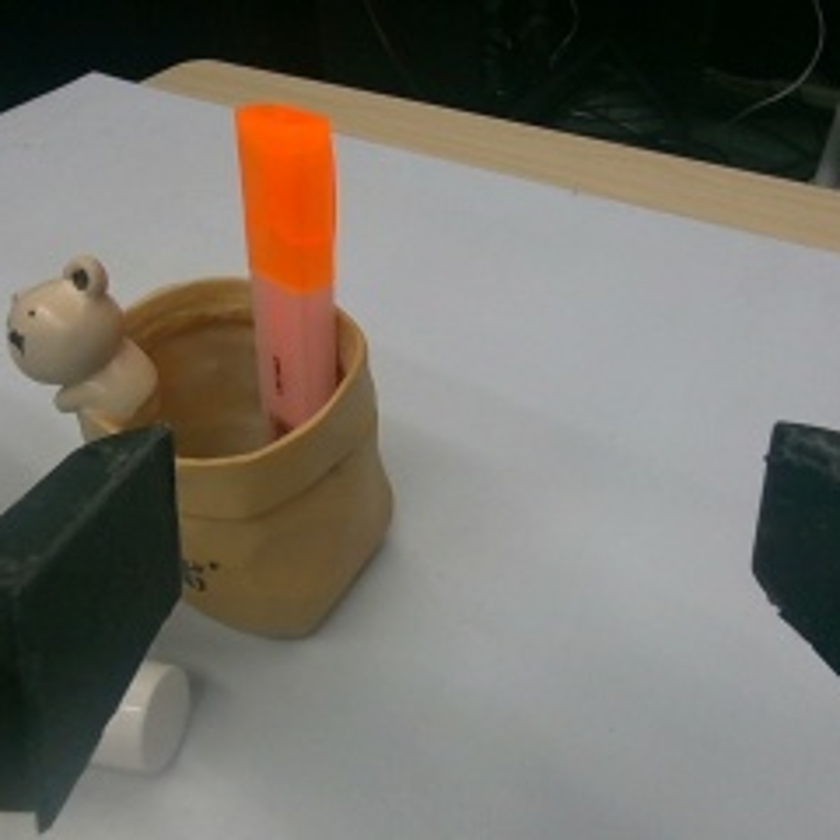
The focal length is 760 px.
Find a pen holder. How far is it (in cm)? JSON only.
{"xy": [281, 498], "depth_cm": 17.6}
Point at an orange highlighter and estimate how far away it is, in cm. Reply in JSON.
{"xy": [288, 180], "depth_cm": 17.0}
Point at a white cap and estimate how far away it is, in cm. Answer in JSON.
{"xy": [138, 740], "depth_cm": 18.1}
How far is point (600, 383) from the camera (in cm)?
28.2
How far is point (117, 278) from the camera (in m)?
0.362
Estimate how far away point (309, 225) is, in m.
0.176
